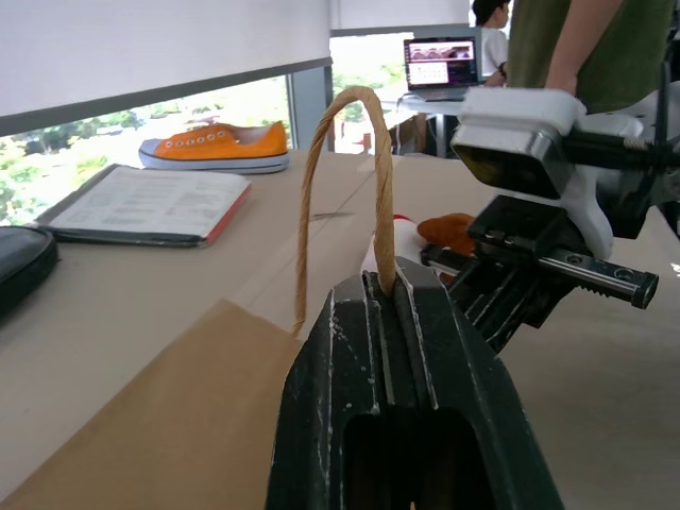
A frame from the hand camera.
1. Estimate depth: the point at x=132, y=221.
About 50.1 centimeters.
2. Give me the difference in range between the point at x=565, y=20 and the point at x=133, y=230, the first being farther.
About 38.8 centimeters.
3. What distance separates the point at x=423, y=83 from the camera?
About 145.6 centimeters.
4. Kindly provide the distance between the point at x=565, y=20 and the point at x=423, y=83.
About 61.9 centimeters.
